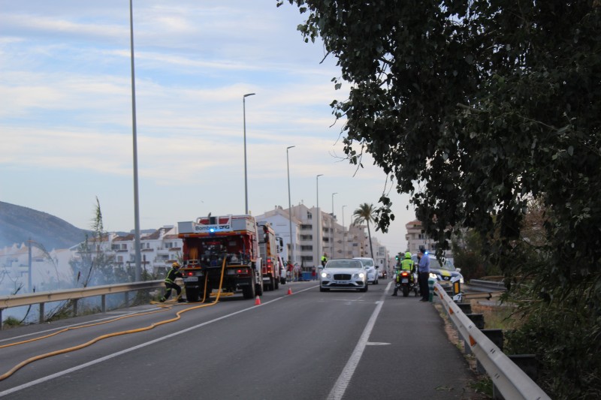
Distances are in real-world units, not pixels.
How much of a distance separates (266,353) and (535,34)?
6.50m

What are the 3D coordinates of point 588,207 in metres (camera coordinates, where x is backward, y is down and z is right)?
(-5.81, 0.06, 2.23)

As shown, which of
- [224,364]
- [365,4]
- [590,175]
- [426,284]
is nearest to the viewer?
[590,175]

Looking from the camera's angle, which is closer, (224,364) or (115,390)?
(115,390)

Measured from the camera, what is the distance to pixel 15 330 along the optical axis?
57.5 feet

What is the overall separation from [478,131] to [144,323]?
12.7 meters

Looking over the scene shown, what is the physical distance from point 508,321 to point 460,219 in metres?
7.76

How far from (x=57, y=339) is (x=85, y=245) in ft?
56.3

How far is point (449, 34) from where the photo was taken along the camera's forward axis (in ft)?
27.5

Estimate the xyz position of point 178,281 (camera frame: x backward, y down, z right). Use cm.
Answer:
(-2939, 317, -478)

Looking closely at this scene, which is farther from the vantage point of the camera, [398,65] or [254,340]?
[254,340]

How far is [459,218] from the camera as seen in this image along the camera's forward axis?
8469mm

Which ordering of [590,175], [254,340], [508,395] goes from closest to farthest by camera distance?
[508,395], [590,175], [254,340]

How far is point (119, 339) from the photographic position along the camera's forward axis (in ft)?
46.0

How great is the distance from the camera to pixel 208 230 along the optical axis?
2719 cm

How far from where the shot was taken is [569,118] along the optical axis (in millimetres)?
6684

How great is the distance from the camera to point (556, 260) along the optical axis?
644cm

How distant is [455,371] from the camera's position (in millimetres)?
9898

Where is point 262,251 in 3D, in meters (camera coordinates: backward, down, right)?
(-34.53, 2.35, -1.74)

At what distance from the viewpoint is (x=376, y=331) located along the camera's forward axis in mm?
15086

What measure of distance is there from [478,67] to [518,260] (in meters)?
2.36

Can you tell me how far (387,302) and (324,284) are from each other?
7331 millimetres

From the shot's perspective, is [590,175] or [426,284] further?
[426,284]
